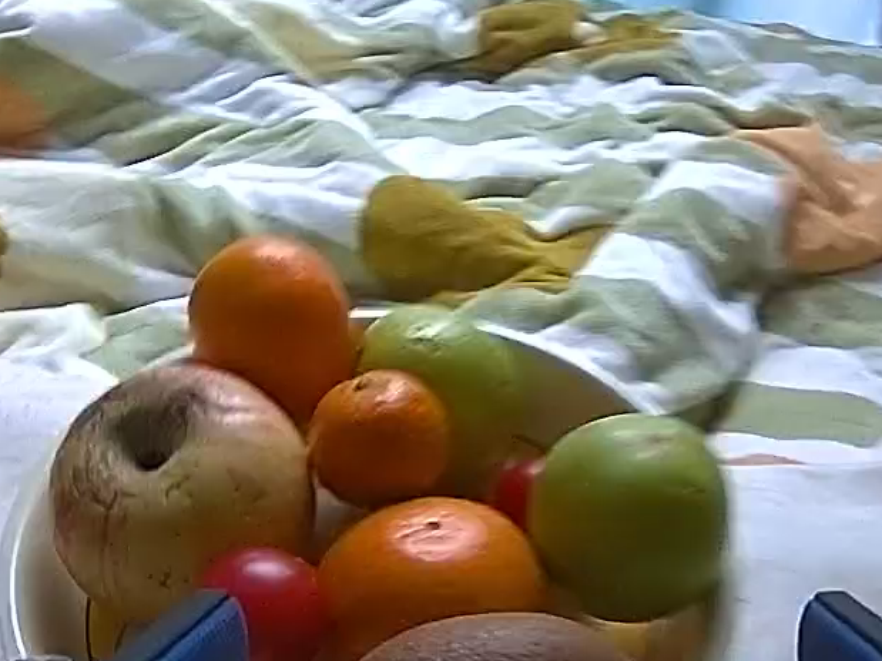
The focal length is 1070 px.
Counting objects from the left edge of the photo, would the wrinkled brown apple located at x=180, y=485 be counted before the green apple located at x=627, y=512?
yes
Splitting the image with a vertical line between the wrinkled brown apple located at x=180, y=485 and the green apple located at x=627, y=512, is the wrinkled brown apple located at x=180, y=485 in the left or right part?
left
